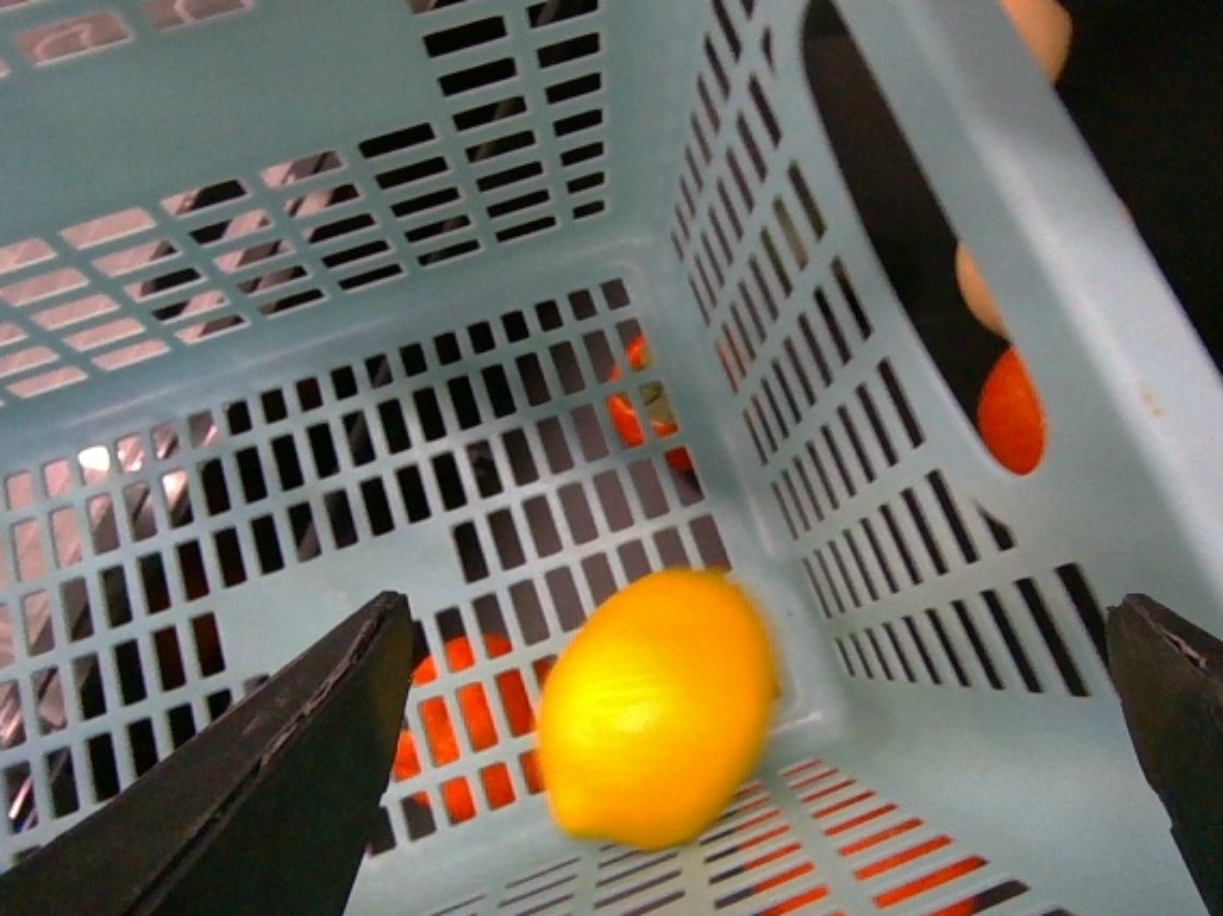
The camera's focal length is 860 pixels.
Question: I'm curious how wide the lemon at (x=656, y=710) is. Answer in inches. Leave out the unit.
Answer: 2.7

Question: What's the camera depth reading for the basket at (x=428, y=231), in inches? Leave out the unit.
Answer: 12.0

